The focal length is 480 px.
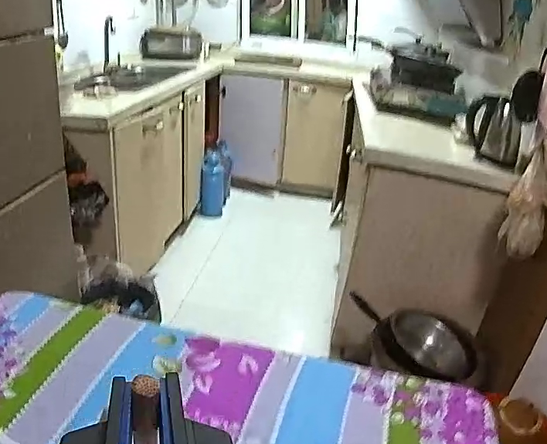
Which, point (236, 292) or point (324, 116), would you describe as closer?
point (236, 292)

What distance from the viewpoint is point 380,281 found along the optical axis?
1.530 metres

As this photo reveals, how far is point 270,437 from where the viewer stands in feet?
1.655

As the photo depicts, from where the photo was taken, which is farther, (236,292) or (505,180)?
(236,292)

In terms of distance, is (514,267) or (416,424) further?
(514,267)

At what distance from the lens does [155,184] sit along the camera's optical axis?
192.6cm

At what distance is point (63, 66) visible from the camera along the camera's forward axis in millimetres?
1995

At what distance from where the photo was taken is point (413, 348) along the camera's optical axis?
1405 millimetres

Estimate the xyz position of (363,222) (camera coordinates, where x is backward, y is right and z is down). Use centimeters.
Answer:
(-145.0, 27.9, -0.1)

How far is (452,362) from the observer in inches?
55.26

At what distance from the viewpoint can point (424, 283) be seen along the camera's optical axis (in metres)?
1.503

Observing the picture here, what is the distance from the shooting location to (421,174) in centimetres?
135.4

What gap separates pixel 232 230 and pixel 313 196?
0.748 metres

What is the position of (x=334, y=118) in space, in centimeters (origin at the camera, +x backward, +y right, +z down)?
(-274.6, 37.3, -59.9)

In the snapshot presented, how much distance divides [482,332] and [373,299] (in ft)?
1.354

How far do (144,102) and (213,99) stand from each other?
1.113 metres

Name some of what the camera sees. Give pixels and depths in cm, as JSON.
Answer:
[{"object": "striped floral cloth", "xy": [299, 403], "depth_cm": 55.9}, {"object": "orange bowl", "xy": [527, 434], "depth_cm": 103.9}, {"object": "metal basin", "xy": [426, 345], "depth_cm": 144.1}]

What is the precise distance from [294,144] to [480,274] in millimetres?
1640
